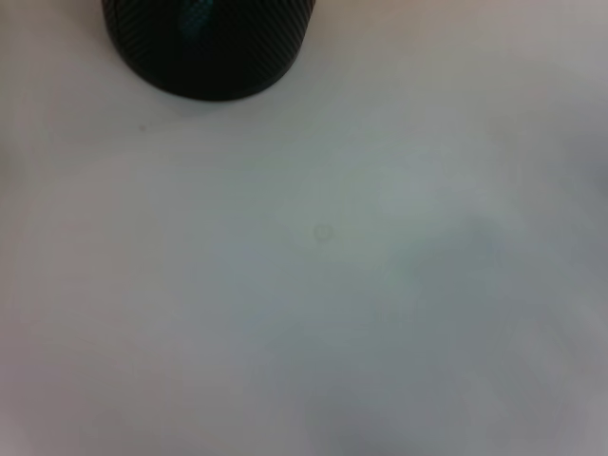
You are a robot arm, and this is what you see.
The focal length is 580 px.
the surface at (180,260) camera range = 201 millimeters.
lens-to-pen holder at (210,43) distance = 191 millimeters.
nearest pick (the surface at (446,132), the surface at (245,61)) = The surface at (245,61).
the surface at (164,218) z distance from camera = 205 millimeters.
sensor-to-surface at (492,155) distance = 239 millimeters.
